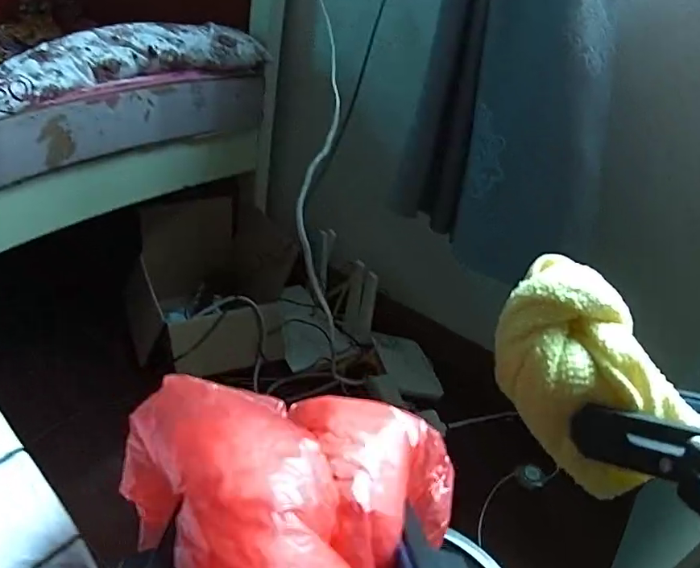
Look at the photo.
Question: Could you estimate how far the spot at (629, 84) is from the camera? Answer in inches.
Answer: Somewhere near 23.0 in.

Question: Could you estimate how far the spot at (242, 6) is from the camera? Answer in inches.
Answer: Somewhere near 33.9 in.

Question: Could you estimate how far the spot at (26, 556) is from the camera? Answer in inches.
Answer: Somewhere near 4.2 in.

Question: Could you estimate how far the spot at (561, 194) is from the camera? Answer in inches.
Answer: Somewhere near 20.9 in.

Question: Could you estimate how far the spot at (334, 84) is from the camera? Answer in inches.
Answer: Somewhere near 34.0 in.

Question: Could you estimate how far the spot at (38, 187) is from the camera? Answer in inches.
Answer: Somewhere near 23.9 in.

